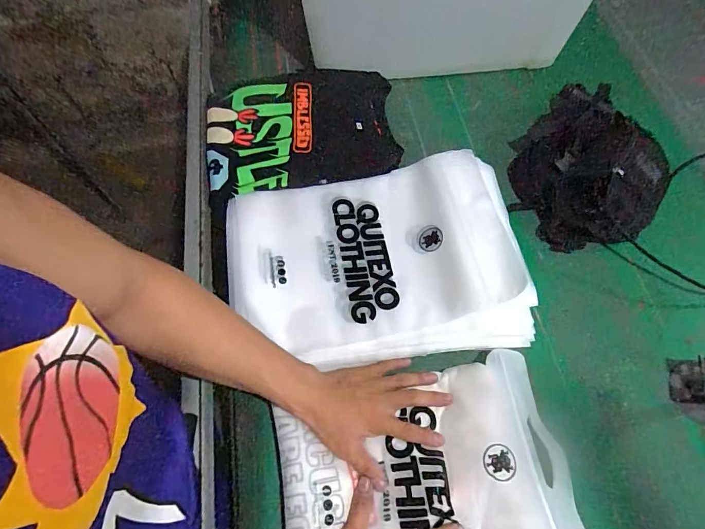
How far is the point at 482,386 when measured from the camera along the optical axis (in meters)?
0.500

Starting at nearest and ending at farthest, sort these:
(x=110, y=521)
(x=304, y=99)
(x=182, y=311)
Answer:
(x=110, y=521), (x=182, y=311), (x=304, y=99)

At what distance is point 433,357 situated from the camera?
20.96 inches

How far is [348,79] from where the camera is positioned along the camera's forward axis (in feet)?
2.471

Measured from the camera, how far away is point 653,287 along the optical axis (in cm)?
58.6

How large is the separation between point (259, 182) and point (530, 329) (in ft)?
1.466

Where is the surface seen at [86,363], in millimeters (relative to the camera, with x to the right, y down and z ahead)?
(-165, 62, 270)

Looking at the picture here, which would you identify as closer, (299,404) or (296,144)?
(299,404)

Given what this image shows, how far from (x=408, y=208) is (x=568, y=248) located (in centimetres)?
26.8

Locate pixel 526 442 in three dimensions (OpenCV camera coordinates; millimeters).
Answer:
(201, 204, 453)

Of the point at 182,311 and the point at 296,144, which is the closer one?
the point at 182,311

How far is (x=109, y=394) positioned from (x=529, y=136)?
74.2 centimetres

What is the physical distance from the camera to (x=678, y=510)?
46.2cm

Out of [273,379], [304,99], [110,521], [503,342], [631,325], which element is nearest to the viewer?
[110,521]

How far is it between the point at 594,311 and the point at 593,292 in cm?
2.9

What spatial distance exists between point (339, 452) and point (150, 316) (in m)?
0.248

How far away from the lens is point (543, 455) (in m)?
0.451

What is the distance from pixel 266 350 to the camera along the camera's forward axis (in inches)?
17.84

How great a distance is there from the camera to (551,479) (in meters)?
0.436

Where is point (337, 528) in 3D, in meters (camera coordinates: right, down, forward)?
(-0.015, 0.279, 0.433)

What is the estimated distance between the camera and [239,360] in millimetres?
438

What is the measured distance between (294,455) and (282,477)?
0.084ft

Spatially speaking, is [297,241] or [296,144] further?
[296,144]
